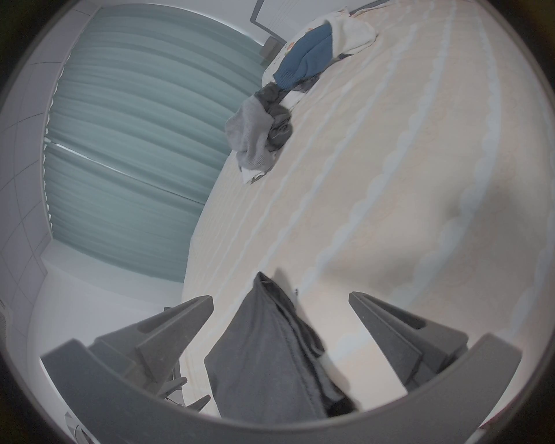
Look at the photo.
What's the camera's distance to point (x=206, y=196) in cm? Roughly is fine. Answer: 154 cm
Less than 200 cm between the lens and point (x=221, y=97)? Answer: yes
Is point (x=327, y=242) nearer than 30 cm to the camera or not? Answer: yes
